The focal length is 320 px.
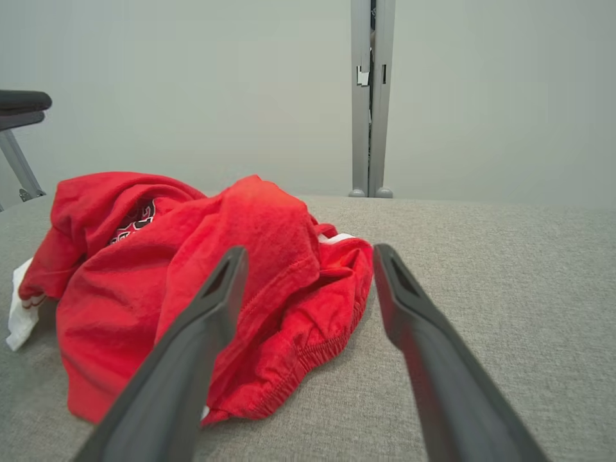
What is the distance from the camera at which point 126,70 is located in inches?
24.65

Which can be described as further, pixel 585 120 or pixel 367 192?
pixel 367 192

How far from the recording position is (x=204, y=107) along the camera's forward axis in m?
0.639

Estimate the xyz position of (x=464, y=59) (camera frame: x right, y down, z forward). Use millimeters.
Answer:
(246, -268, 494)

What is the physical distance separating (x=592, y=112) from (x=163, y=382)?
64.9 cm

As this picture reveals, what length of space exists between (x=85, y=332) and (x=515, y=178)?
0.638 metres

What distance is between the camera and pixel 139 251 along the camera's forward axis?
18.5 cm

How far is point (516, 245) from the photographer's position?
11.42 inches

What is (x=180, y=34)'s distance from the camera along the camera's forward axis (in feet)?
1.887

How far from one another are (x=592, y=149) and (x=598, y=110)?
62mm

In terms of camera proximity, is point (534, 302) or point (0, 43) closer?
point (534, 302)

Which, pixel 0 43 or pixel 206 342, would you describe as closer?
pixel 206 342

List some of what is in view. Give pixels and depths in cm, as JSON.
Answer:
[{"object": "garment", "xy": [144, 282], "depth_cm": 18.2}]

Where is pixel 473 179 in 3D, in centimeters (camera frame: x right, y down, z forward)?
(30.2, -9.4, 58.2)

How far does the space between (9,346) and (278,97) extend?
541 millimetres

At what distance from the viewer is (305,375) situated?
0.190 metres

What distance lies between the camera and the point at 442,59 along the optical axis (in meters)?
0.506

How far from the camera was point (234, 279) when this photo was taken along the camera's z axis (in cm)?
9.4
